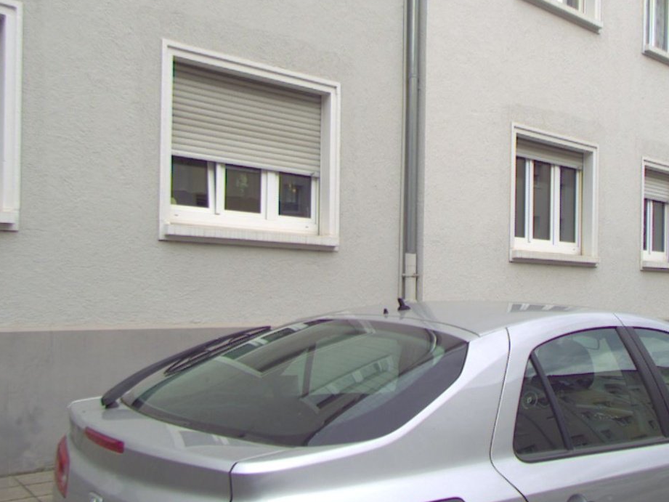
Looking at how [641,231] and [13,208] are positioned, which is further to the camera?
[641,231]

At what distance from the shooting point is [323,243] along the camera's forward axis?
7024 millimetres

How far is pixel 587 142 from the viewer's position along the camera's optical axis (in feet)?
31.3

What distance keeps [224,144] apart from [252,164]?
1.11 feet

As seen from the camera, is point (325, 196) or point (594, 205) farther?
point (594, 205)

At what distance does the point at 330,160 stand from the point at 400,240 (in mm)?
1165

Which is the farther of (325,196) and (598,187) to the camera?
(598,187)

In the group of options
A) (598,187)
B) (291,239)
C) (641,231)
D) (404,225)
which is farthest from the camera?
(641,231)

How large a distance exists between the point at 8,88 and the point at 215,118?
175cm

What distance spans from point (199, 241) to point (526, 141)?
4.61 metres

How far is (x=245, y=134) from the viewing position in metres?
6.80

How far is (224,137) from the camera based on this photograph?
264 inches

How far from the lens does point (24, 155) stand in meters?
5.51

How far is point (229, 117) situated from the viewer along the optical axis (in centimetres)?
670

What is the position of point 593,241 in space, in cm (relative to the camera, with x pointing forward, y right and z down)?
(958, 353, -13)

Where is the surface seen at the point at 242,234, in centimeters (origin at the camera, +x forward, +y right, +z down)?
(650, -80, -14)

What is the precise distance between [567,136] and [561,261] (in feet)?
5.13

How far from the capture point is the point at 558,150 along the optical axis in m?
9.34

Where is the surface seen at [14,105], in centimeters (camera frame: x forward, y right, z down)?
(548, -232, -101)

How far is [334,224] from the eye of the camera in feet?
23.7

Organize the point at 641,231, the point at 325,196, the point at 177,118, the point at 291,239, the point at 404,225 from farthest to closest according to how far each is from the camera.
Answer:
the point at 641,231 → the point at 404,225 → the point at 325,196 → the point at 291,239 → the point at 177,118

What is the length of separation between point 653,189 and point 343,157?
592cm

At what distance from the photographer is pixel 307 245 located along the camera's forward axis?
22.9ft
